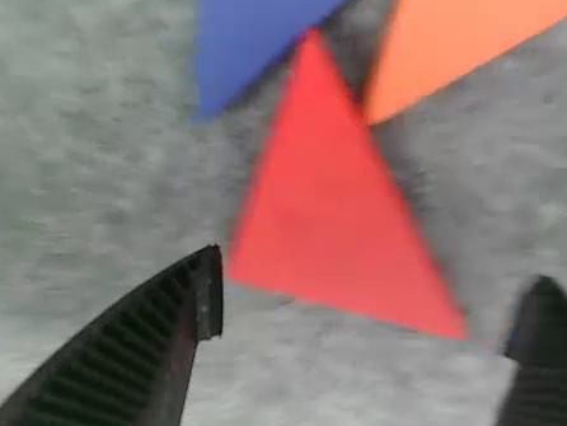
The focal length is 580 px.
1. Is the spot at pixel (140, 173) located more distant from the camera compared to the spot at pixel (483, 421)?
No
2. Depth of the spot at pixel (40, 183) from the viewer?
147 mm
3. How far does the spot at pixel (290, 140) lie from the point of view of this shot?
138 mm
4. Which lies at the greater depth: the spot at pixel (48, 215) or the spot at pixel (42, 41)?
The spot at pixel (48, 215)
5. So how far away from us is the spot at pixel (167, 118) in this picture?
140 mm
